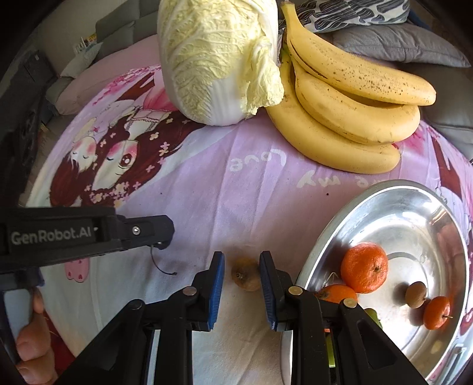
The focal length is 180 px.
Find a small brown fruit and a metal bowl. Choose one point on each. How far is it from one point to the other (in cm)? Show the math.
Small brown fruit: pixel (244, 274), depth ≈ 12.6 cm
Metal bowl: pixel (384, 192), depth ≈ 11.4 cm
Offset across the image ≈ 13.1 cm
Depth offset = 12.6 - 11.4 = 1.2 cm
Distance = √(offset across the image² + depth offset²) = √(13.1² + 1.2²) = 13.2 cm
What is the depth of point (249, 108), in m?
0.119
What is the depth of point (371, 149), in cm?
13.8
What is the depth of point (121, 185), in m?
0.186
